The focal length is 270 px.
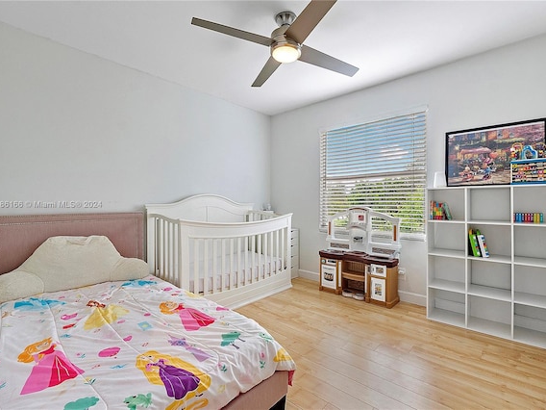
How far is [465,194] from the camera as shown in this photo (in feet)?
7.57

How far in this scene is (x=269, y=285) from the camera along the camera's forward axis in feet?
10.6

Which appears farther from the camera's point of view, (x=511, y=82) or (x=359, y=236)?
(x=359, y=236)

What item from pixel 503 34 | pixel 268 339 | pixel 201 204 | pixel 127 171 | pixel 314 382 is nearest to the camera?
pixel 268 339

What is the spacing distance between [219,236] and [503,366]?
94.5 inches

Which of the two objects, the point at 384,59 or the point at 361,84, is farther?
the point at 361,84

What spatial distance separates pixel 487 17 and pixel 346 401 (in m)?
2.79

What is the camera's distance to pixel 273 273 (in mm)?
3308

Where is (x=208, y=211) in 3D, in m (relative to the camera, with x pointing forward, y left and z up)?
(3.48, 0.81, -0.08)

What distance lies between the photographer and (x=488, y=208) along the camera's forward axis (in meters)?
2.41

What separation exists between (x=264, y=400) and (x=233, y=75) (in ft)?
9.51

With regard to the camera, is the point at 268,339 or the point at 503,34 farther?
the point at 503,34

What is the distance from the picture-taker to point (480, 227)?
2460 millimetres

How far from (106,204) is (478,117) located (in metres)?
3.62

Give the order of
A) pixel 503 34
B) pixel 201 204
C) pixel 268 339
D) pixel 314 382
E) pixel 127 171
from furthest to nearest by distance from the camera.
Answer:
1. pixel 201 204
2. pixel 127 171
3. pixel 503 34
4. pixel 314 382
5. pixel 268 339

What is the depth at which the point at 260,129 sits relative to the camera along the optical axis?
421cm

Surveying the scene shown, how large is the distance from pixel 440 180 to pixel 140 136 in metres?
3.08

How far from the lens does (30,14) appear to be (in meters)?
2.09

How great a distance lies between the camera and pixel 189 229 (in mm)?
2491

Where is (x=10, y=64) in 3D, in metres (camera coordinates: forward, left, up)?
(2.23, 2.05, 1.09)

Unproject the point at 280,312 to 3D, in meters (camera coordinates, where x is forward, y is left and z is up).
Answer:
(2.73, -0.08, -1.07)

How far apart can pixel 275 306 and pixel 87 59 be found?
2.97 metres

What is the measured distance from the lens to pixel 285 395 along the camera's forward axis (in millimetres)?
1398
